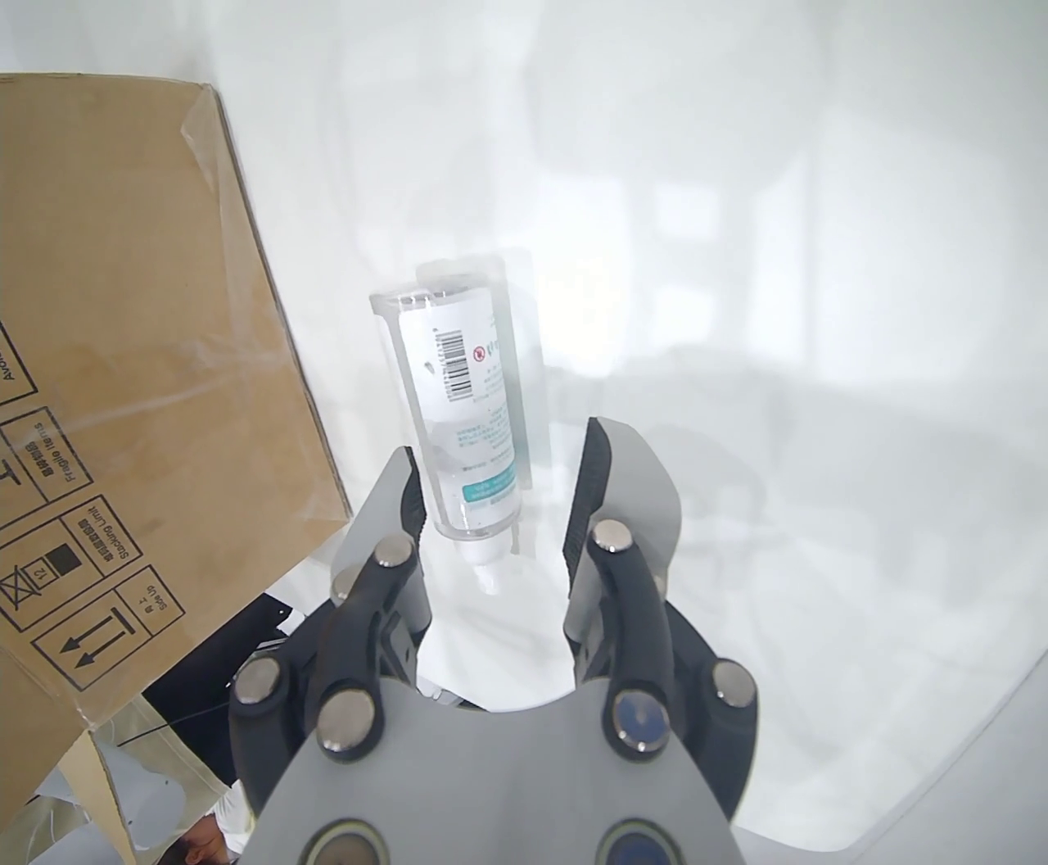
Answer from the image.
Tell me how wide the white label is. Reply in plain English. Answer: Side to side, the width of the white label is about 3.2cm.
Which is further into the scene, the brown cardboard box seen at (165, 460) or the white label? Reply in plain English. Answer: Seen from the camera, of the brown cardboard box seen at (165, 460) and the white label the further one is the brown cardboard box.
